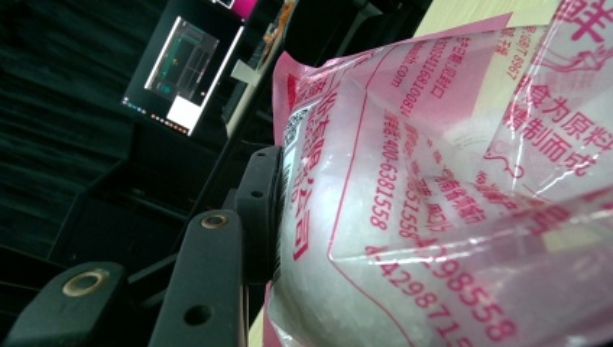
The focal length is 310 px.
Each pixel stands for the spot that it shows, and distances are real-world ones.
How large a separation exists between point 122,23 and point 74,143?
841 millimetres

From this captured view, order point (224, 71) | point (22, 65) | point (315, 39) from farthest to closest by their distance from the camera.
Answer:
point (22, 65)
point (224, 71)
point (315, 39)

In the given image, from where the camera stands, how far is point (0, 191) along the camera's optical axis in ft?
6.636

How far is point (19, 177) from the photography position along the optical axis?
2.032 metres

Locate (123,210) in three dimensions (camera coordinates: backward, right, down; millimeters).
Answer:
(-1533, -897, 180)

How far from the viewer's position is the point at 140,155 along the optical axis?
182.6 centimetres

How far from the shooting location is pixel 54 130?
2.021 meters

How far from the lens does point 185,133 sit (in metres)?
1.674

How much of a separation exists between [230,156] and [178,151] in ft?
2.487

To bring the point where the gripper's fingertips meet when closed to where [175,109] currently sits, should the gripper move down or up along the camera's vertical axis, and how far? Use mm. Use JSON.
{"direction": "up", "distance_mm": 340}

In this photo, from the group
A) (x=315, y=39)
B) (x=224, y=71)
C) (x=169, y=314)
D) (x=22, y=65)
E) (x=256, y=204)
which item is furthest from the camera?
(x=22, y=65)

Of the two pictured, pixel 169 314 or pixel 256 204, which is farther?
pixel 256 204

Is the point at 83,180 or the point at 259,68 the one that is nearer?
the point at 259,68

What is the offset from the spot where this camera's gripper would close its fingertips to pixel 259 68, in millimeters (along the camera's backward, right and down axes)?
(-1183, -203, -436)

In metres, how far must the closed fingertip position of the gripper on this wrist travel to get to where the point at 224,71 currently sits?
1.669

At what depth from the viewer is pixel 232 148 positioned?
1.177m

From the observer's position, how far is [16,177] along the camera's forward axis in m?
2.028

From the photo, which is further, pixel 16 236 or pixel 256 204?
pixel 16 236

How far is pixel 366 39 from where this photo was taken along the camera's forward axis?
4.253ft

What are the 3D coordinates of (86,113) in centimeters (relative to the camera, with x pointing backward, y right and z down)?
(-203.5, -144.0, -39.4)

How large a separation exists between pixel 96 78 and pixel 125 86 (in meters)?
0.175

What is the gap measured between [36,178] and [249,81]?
1.753 m

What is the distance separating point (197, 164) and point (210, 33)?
71.1cm

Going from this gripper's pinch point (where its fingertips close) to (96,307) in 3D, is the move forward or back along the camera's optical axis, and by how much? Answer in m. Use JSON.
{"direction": "back", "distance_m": 0.057}

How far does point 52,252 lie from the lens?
57.27 inches

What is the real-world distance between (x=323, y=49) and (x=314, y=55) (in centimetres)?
5.0

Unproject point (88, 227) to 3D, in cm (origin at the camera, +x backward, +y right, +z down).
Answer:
(-148.6, -103.8, 25.8)
